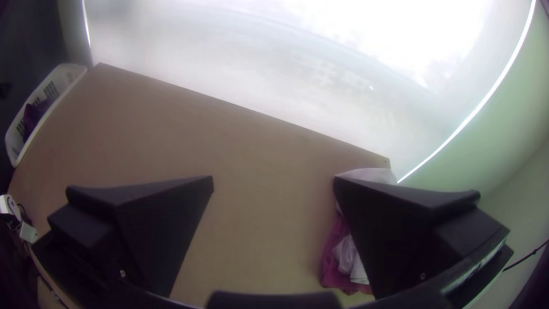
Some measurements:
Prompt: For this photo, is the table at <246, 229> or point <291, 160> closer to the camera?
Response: The table at <246, 229> is closest.

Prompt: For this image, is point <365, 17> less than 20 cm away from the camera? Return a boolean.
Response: false

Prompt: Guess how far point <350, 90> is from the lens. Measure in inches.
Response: Approximately 25.3 in.

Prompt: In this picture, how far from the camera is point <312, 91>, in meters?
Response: Maybe 0.692 m.

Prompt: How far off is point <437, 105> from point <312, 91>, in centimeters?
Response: About 48.8 cm, straight-line.

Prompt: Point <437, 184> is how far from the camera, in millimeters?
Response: The camera is 772 mm from point <437, 184>.

